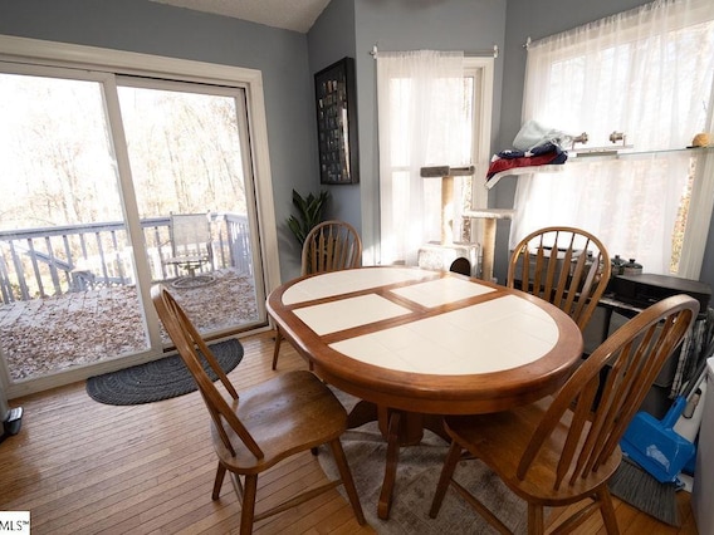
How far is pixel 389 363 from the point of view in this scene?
1.00m

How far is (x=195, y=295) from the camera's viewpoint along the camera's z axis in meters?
3.55

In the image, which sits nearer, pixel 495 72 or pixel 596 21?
pixel 596 21

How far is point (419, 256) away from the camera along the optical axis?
2.64 metres

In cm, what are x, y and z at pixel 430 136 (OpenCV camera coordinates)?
(56, -100, 261)

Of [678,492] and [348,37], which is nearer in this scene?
[678,492]

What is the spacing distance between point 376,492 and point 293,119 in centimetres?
273

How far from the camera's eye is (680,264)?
6.28ft

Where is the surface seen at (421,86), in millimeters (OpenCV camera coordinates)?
(475, -1334, 2520)

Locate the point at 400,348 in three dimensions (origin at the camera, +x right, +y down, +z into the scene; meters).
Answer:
(0.14, 0.26, 1.09)

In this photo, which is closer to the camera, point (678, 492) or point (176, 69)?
point (678, 492)

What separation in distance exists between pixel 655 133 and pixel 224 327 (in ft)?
11.0

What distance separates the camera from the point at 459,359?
3.31 ft

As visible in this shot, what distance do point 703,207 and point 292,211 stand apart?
273 centimetres

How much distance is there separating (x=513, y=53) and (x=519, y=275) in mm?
1709

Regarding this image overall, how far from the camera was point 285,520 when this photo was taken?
1354 mm

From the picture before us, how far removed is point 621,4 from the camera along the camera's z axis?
2.00m

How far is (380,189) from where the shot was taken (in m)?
2.65

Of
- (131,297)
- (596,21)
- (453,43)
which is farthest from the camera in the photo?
(131,297)

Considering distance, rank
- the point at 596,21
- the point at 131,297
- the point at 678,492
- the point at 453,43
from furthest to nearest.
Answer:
the point at 131,297
the point at 453,43
the point at 596,21
the point at 678,492

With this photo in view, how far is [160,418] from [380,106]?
250 cm

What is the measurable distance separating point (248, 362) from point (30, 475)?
1234 mm

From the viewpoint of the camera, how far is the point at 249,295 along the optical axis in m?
3.49
